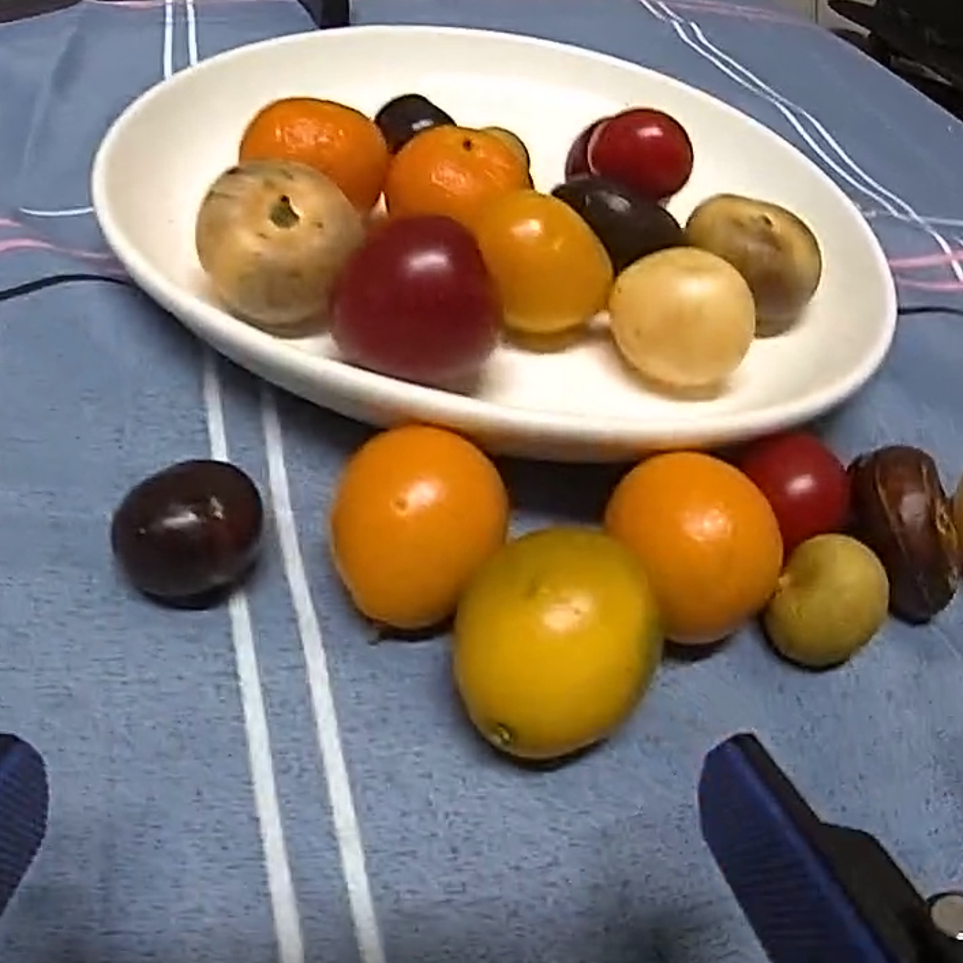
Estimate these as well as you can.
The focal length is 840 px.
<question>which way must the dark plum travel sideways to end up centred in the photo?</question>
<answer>Right</answer>
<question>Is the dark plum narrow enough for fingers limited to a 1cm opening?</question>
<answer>No</answer>
